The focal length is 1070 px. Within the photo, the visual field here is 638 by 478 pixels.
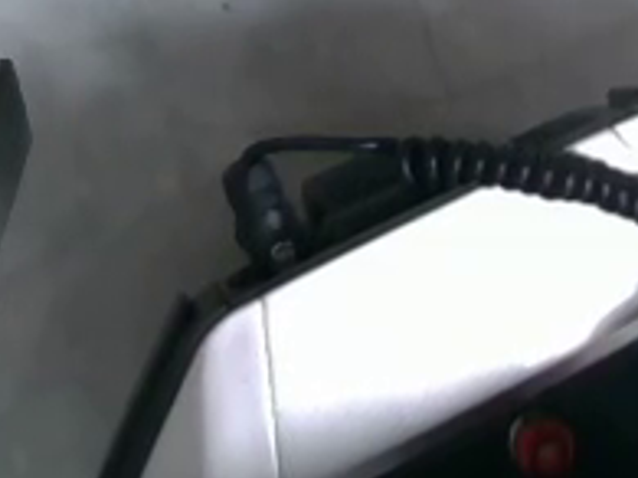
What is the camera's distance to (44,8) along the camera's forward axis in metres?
0.627

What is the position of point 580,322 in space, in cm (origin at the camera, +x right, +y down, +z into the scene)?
(11.4, 3.5, 46.7)

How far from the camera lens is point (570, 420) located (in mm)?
476

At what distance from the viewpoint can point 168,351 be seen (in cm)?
47.4

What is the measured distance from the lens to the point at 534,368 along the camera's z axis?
1.539 ft

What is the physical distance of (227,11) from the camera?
2.128 ft

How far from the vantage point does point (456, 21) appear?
0.676m

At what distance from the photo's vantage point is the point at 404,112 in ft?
2.228

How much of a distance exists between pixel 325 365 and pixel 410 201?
0.258 ft

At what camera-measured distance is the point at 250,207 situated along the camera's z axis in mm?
479

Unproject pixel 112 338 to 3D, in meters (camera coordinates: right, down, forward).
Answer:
(-0.126, 0.059, 0.667)

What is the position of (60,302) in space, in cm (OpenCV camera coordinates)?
(-15.6, 3.7, 65.7)

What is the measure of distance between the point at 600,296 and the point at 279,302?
5.50 inches

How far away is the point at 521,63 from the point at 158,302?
0.278 metres

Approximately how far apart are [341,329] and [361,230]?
0.043 meters

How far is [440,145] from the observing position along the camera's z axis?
45.2 centimetres

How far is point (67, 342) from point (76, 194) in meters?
0.090
